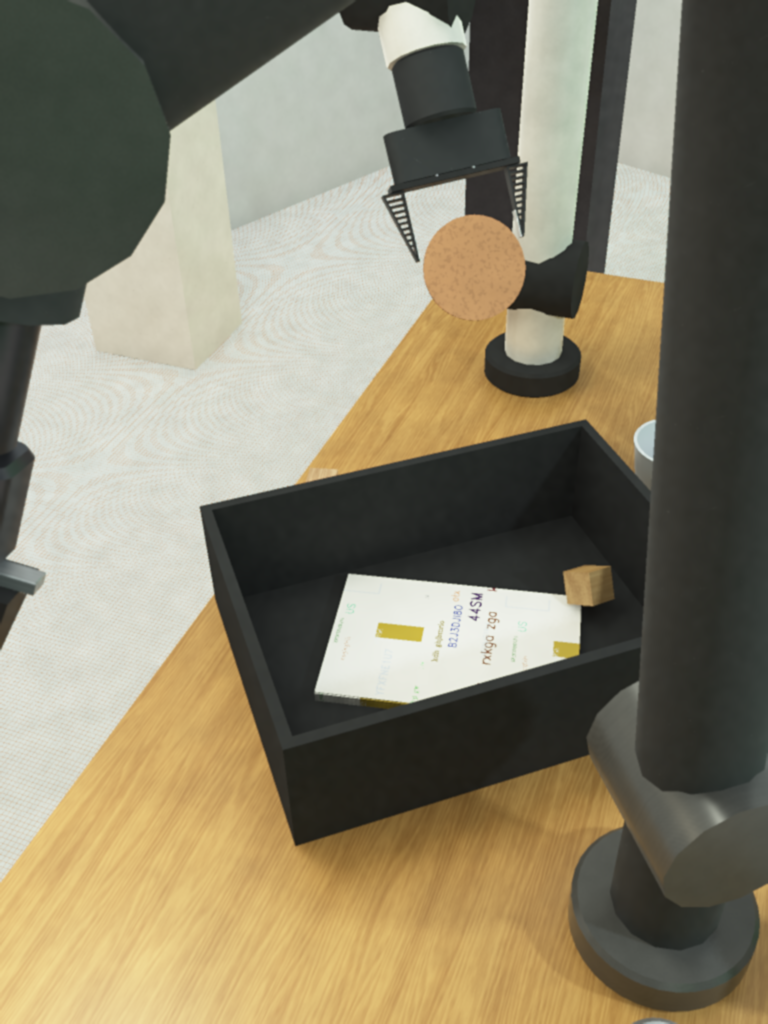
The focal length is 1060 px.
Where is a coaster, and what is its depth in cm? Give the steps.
Location: (474, 267)
Endpoints: (474, 215), (474, 320)
Apparent size = 320 − 215 = 105 px
Actual size ≈ 9.4 cm
Depth = focal length × actual size / apparent size = 1060 × 9.4 / 105 = 94.9 cm
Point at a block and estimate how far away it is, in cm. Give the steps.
Location: (588, 585)
Endpoints: (565, 588), (611, 582)
Apparent size = √((611 − 565)² + (588 − 582)²) = 46 px
Actual size ≈ 4.3 cm
Depth = focal length × actual size / apparent size = 1060 × 4.3 / 46 = 99.1 cm
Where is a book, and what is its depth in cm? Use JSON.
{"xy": [437, 639], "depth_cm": 98.8}
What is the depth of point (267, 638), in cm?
100.9
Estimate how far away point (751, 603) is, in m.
0.510
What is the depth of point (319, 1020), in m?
0.728
